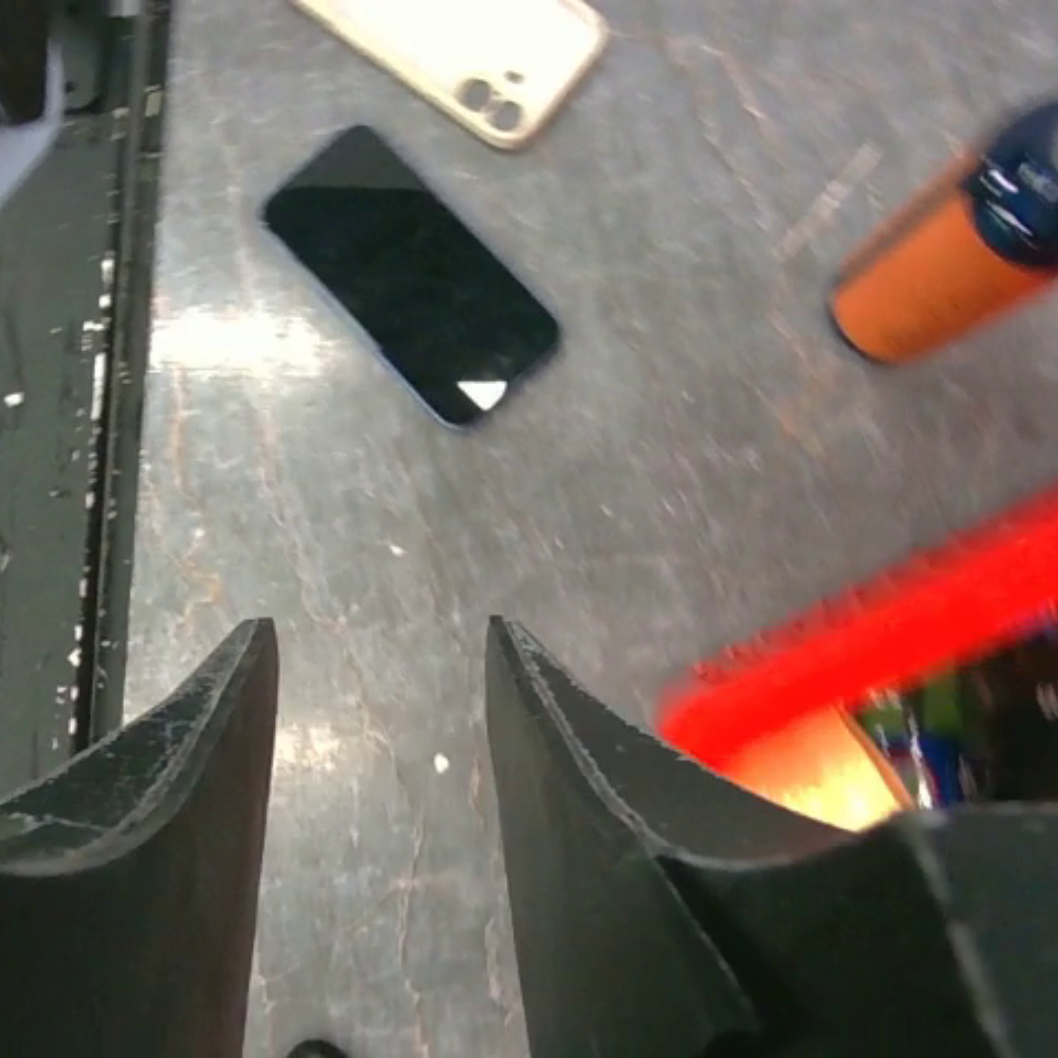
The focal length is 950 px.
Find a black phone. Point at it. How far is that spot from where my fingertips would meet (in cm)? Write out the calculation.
Where the fingertips would meet: at (382, 644), depth ≈ 14.9 cm
Black phone: at (459, 329), depth ≈ 43.4 cm
Ahead = object depth - fingertip depth = 43.4 - 14.9 = 28.5 cm
Right of the fingertips ≈ 3.1 cm
Down from the fingertips ≈ -11.0 cm
Distance = √(ahead² + right² + down²) = √(28.5² + 3.1² + (-11.0)²) = 30.7 cm
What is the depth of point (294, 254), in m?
0.445
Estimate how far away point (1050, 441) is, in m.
0.415
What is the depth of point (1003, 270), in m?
0.304
